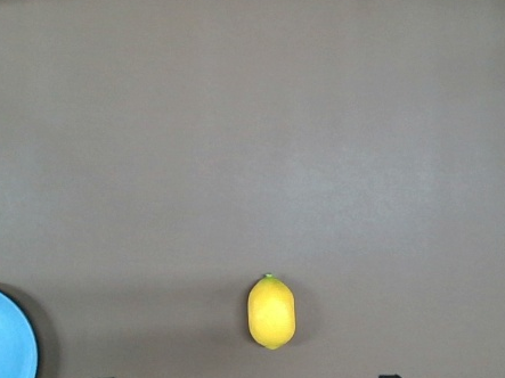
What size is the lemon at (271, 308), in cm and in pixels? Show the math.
Real span ≈ 9.0 cm
Endpoints: (271, 274), (271, 348)
Span in the image = 348 - 274 = 74 px
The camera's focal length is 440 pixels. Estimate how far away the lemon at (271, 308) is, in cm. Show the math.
Distance from the camera = focal length × real span / span in the image = 440 × 9.0 / 74 = 53.5 cm
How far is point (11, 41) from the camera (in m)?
0.589
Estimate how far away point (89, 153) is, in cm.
58.6
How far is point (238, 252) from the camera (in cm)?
58.4
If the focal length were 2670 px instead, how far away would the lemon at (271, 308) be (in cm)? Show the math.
Distance from the camera = focal length × real span / span in the image = 2670 × 9.0 / 74 = 324.7 cm
